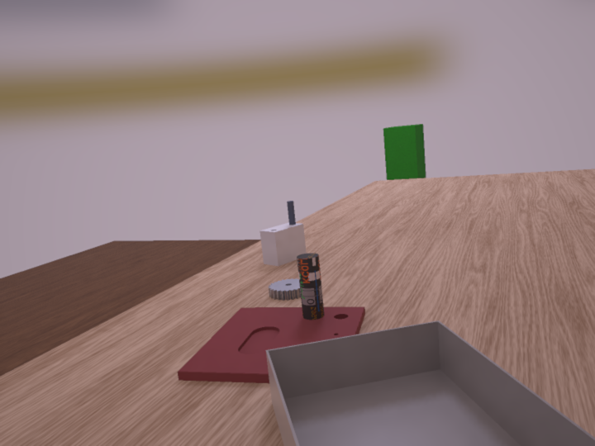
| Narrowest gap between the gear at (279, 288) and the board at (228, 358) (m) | 0.044 metres |
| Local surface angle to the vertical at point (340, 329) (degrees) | 89° |
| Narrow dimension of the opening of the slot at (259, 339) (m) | 0.028 metres |
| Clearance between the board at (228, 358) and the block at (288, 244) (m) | 0.196 metres |
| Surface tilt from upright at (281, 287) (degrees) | 89° |
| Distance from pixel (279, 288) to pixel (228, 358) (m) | 0.179 metres |
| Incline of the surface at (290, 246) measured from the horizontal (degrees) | 90° |
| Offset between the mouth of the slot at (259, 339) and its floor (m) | 0.004 metres |
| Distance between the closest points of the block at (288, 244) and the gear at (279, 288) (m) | 0.112 metres |
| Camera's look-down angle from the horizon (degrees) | 10° |
